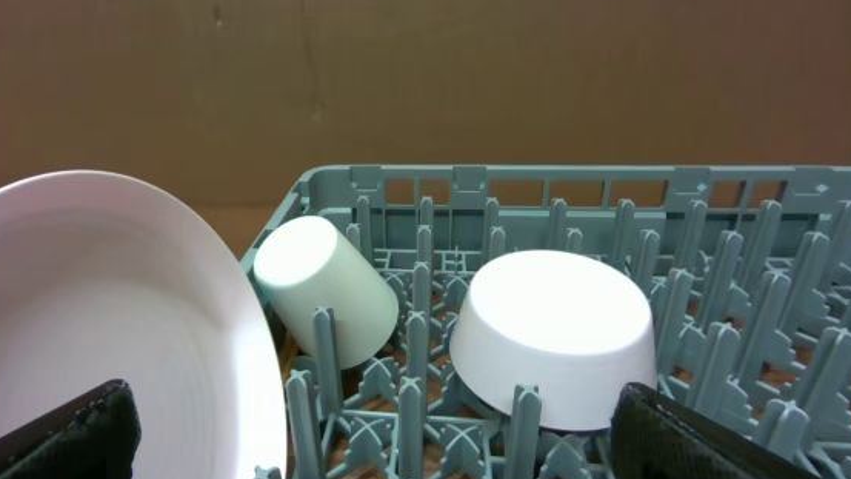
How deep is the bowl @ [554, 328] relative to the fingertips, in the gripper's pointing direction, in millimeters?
Roughly 141 mm.

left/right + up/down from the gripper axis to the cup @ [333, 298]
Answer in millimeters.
Left: 25 mm; down: 91 mm.

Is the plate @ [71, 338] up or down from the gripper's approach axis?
Down.

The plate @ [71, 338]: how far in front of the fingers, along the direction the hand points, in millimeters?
Roughly 79 mm.

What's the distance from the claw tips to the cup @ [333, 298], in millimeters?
Roughly 203 mm.

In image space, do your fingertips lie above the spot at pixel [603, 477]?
Yes.

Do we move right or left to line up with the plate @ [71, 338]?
Left.

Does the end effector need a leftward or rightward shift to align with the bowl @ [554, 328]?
Right.

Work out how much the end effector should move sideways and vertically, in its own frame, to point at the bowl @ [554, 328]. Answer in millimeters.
Right: 93 mm; down: 84 mm.

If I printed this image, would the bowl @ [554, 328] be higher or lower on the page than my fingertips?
Higher.

